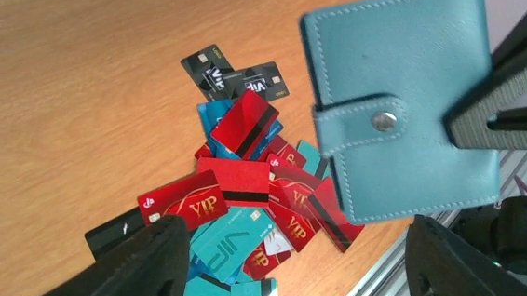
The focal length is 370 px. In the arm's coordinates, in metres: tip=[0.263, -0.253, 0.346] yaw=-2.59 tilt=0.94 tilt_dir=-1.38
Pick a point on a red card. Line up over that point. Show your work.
Red card: pixel (193, 197)
Spot straight below the gripper: (154, 252)
Gap right in the image ≈ 0.032 m
Gap up in the image ≈ 0.057 m
Image right, in the arm's axes = (cos(yaw), sin(yaw)) = (cos(-2.59), sin(-2.59)) = (-0.852, -0.524)
Image up, in the arm's axes = (-sin(yaw), cos(yaw)) = (0.524, -0.852)
Move = gap right × image right + gap up × image up = 0.032 × (-0.852, -0.524) + 0.057 × (0.524, -0.852) = (0.003, -0.065) m
New position = tip + move = (0.263, -0.253) + (0.003, -0.065) = (0.266, -0.318) m
Distance to move = √(0.003² + (-0.065)²) = 0.065 m
Lined up to begin with (within 0.02 m)? 0.065 ≥ 0.02, so no
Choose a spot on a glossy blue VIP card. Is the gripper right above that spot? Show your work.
Glossy blue VIP card: pixel (235, 235)
Spot straight below the gripper: (154, 252)
Gap right in the image ≈ 0.083 m
Gap up in the image ≈ 0.021 m
Image right, in the arm's axes = (cos(yaw), sin(yaw)) = (cos(-2.59), sin(-2.59)) = (-0.852, -0.524)
Image up, in the arm's axes = (-sin(yaw), cos(yaw)) = (0.524, -0.852)
Move = gap right × image right + gap up × image up = 0.083 × (-0.852, -0.524) + 0.021 × (0.524, -0.852) = (-0.060, -0.061) m
New position = tip + move = (0.263, -0.253) + (-0.060, -0.061) = (0.203, -0.314) m
Distance to move = √((-0.060)² + (-0.061)²) = 0.086 m
Lined up (within 0.02 m)? 0.086 ≥ 0.02, so no
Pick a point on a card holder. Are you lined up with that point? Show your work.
Card holder: pixel (394, 58)
Spot straight below the gripper: (154, 252)
Gap right in the image ≈ 0.050 m
Gap up in the image ≈ 0.073 m
Image right, in the arm's axes = (cos(yaw), sin(yaw)) = (cos(-2.59), sin(-2.59)) = (-0.852, -0.524)
Image up, in the arm's axes = (-sin(yaw), cos(yaw)) = (0.524, -0.852)
Move = gap right × image right + gap up × image up = 0.050 × (-0.852, -0.524) + 0.073 × (0.524, -0.852) = (-0.004, -0.088) m
New position = tip + move = (0.263, -0.253) + (-0.004, -0.088) = (0.259, -0.341) m
Distance to move = √((-0.004)² + (-0.088)²) = 0.088 m
Lined up (within 0.02 m)? 0.088 ≥ 0.02, so no
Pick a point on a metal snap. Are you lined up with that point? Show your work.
Metal snap: pixel (384, 120)
Spot straight below the gripper: (154, 252)
Gap right in the image ≈ 0.053 m
Gap up in the image ≈ 0.051 m
Image right, in the arm's axes = (cos(yaw), sin(yaw)) = (cos(-2.59), sin(-2.59)) = (-0.852, -0.524)
Image up, in the arm's axes = (-sin(yaw), cos(yaw)) = (0.524, -0.852)
Move = gap right × image right + gap up × image up = 0.053 × (-0.852, -0.524) + 0.051 × (0.524, -0.852) = (-0.018, -0.071) m
New position = tip + move = (0.263, -0.253) + (-0.018, -0.071) = (0.245, -0.324) m
Distance to move = √((-0.018)² + (-0.071)²) = 0.073 m
Lined up (within 0.02 m)? 0.073 ≥ 0.02, so no
